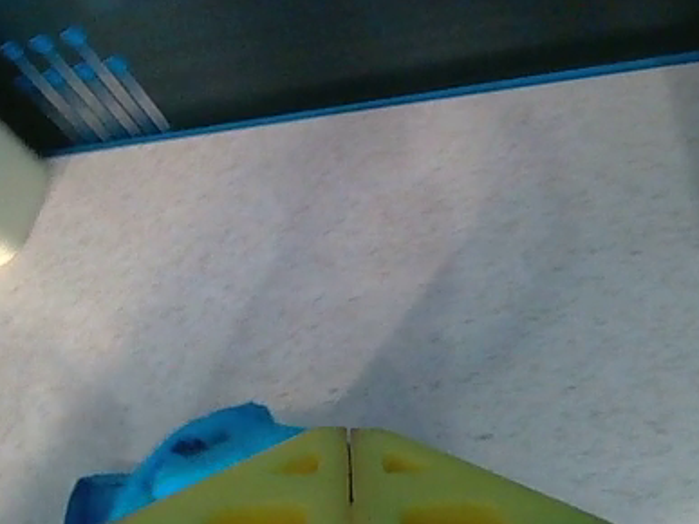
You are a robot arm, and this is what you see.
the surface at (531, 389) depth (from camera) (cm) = 45.2
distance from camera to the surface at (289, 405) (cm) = 50.4
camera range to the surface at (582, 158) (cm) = 51.9
